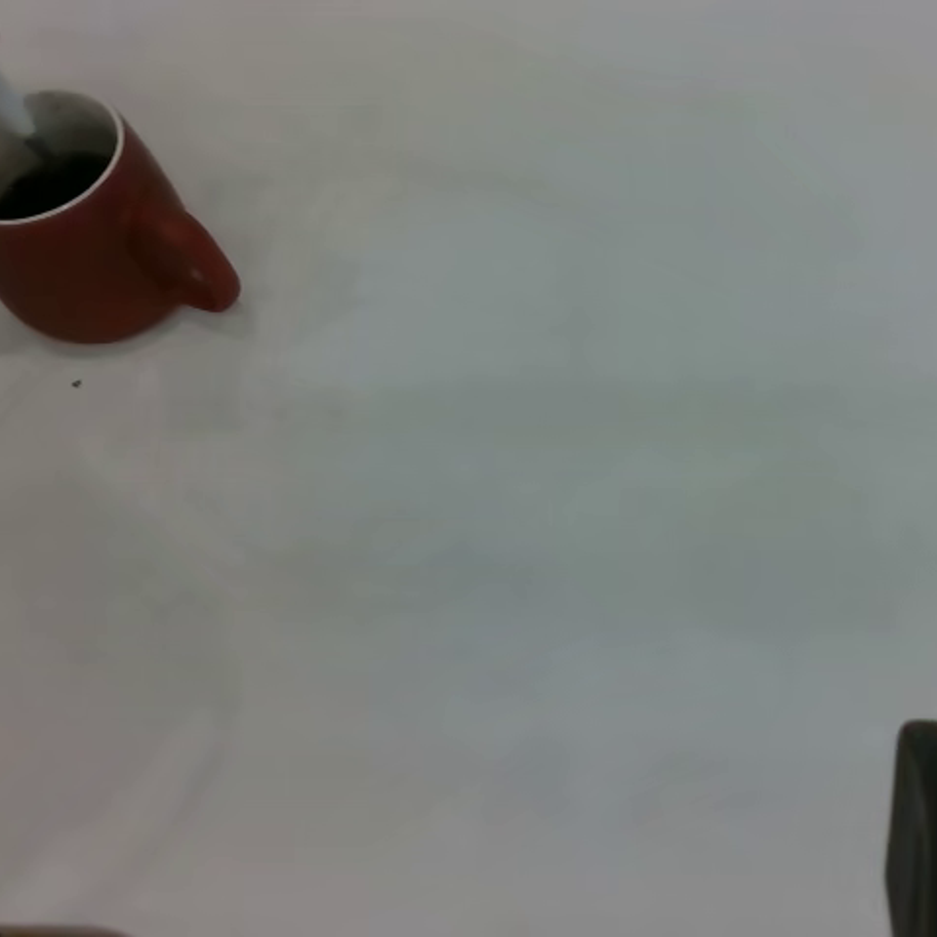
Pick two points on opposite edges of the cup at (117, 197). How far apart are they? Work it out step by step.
Real span ≈ 11.0 cm
Edge pixels: (117, 112), (117, 340)
Span in pixels = 340 - 112 = 228 px
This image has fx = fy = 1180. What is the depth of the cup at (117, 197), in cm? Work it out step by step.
Depth = focal length × real span / span in pixels = 1180 × 11.0 / 228 = 56.9 cm
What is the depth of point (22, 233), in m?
0.510
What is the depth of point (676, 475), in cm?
54.1
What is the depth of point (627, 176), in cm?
63.1
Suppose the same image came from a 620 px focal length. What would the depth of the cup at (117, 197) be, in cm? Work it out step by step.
Depth = focal length × real span / span in pixels = 620 × 11.0 / 228 = 29.9 cm
